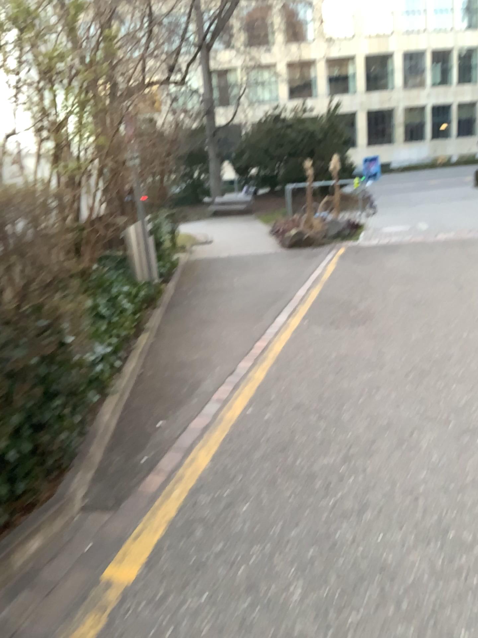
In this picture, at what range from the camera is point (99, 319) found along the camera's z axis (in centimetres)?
481

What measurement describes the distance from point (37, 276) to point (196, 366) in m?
2.21

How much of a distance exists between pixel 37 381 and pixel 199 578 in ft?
3.72

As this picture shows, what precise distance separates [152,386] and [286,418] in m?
1.21

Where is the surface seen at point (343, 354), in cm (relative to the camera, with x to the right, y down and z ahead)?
(89, 35, 451)

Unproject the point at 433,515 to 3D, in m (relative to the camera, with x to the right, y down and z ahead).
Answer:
(0.84, 0.87, 2.28)

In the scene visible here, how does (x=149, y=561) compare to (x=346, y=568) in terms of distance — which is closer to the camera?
(x=346, y=568)

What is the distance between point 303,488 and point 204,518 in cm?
51

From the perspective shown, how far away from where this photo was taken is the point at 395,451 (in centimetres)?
284

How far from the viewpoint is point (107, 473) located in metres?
2.88

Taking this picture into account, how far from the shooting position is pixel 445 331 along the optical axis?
4.76m

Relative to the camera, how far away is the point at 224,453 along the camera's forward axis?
301cm

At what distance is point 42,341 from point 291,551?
146 centimetres

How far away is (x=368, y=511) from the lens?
236 centimetres

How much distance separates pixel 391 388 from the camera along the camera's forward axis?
369cm

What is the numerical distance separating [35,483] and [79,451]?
481 millimetres

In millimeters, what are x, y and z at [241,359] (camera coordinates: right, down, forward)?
(31, 403, 4586)

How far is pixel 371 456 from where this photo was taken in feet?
9.23

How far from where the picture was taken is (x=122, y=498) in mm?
2658
